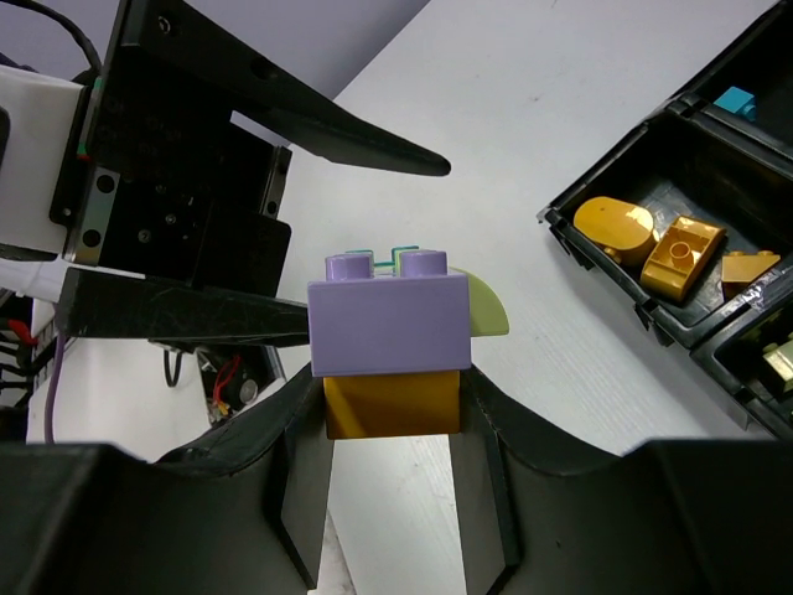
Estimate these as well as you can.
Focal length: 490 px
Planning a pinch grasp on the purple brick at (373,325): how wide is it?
21 millimeters
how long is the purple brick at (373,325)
34 millimeters
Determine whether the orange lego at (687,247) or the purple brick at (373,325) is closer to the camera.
the purple brick
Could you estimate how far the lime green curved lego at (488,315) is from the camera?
129 millimeters
